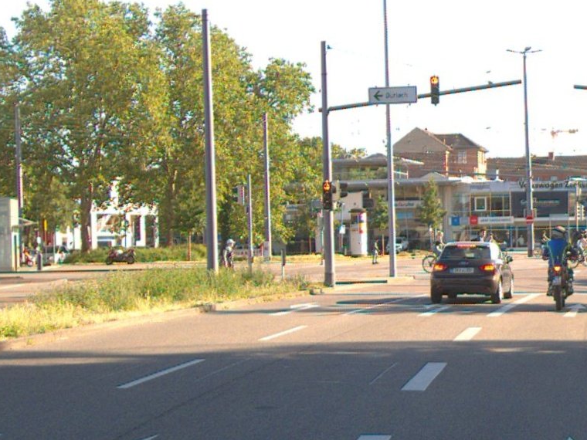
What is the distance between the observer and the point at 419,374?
1430cm

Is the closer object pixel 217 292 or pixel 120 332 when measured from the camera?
pixel 120 332

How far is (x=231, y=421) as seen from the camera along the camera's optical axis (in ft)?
35.9

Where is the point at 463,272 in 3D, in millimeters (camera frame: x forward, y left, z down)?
(29000, -3949, 1159)

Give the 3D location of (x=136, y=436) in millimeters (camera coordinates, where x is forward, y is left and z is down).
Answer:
(10239, 1239, 1653)

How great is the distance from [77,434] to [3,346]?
763 centimetres

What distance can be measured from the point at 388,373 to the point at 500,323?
8.43 metres

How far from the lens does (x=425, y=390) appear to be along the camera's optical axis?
12788 millimetres

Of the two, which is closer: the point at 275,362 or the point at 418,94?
the point at 275,362

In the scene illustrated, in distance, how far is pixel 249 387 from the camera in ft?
44.2

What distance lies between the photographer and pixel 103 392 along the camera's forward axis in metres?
13.1

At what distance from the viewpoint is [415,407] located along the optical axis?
11.6m

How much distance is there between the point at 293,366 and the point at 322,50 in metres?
24.6

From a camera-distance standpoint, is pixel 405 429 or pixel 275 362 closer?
pixel 405 429

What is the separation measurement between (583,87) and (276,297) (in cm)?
1275

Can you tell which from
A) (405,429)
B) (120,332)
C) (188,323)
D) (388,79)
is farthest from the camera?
(388,79)

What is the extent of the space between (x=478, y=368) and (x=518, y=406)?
3.38m

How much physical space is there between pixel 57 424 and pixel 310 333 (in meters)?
9.76

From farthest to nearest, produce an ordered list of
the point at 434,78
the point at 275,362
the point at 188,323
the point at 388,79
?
1. the point at 388,79
2. the point at 434,78
3. the point at 188,323
4. the point at 275,362

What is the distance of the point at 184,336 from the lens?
20.0 metres

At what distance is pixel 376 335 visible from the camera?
64.5 ft

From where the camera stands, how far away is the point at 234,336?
19.7 meters

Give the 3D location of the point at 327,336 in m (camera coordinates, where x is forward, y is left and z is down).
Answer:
(19.60, -0.53, 1.73)
